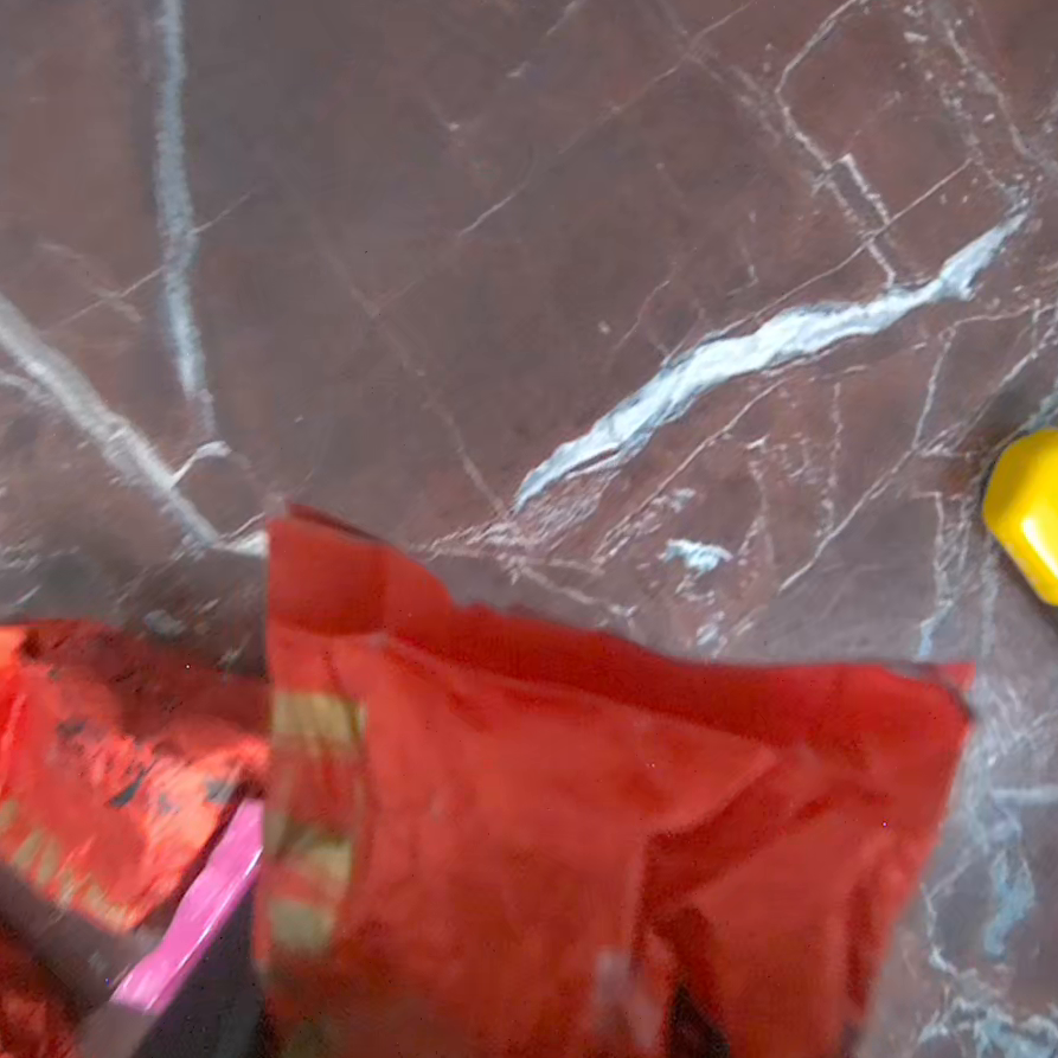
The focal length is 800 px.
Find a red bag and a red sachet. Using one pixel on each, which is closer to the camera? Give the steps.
Red bag: at (521, 933), depth ≈ 6.2 cm
Red sachet: at (111, 744), depth ≈ 17.0 cm
Compare the depths: 6.2 < 17.0
Closer to the camera: red bag
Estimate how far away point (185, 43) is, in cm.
19.6
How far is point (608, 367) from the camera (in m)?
0.19
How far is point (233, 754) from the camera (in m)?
0.17
